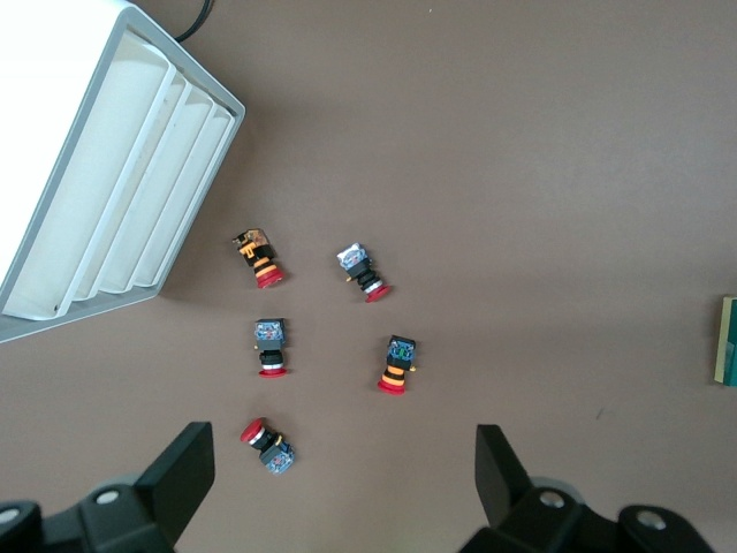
Which would the camera see as farther away: the surface at 4,312 or the surface at 599,148?
Answer:
The surface at 599,148
Compute the depth of the red-capped push buttons seen at 392,365 in camera coordinates. (Unit: cm) Roughly is fine. Don't use digits.
Answer:
Sixty centimetres
Find the depth of the surface at 392,88. (Unit: cm) Roughly is fine. Don't use digits.
Answer:
Fifty-nine centimetres
